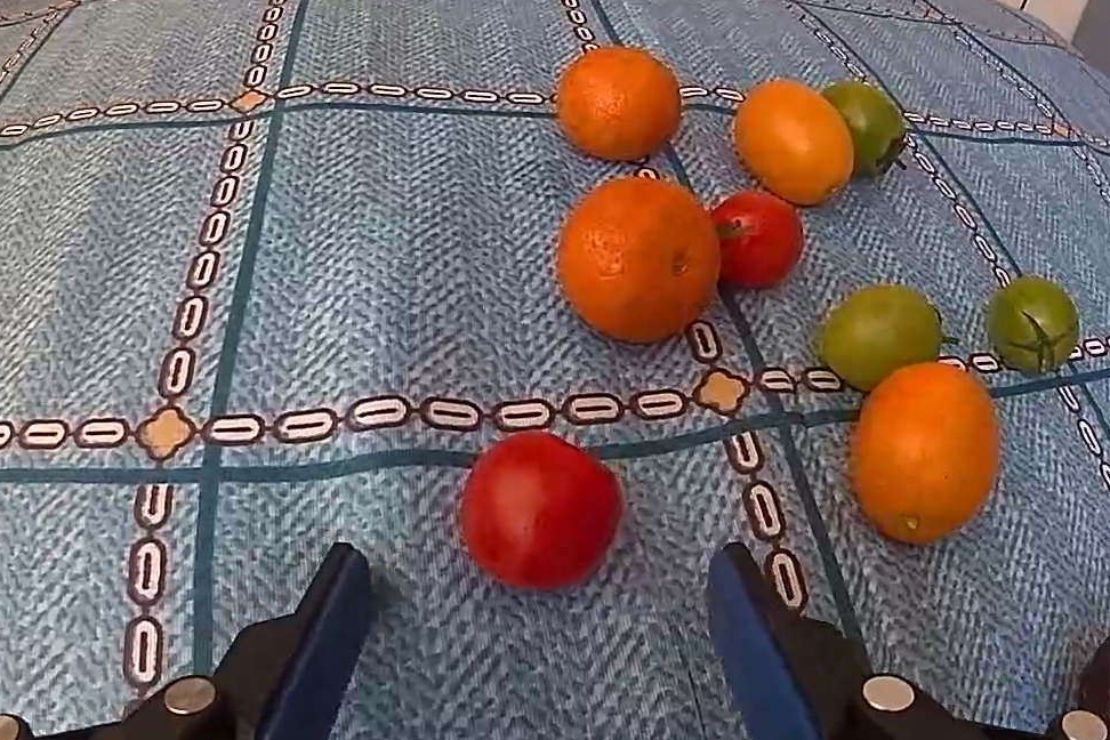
**With x increasing to the right across the image, is the x-coordinate of the green fruit at (x=886, y=327) greater than that of the larger orange at (x=640, y=249)?**
yes

**Picture a shutter sliding down over the image from the top. Which gets covered first: the green fruit at (x=886, y=327) or the small red tomato at (x=538, y=507)?**
the green fruit

**Suppose the frame were flipped horizontally; would the small red tomato at (x=538, y=507) then be rightward of the green fruit at (x=886, y=327)?**
yes

**Reading the picture as a north-up map, is the small red tomato at (x=538, y=507) further north than the larger orange at (x=640, y=249)?**
no

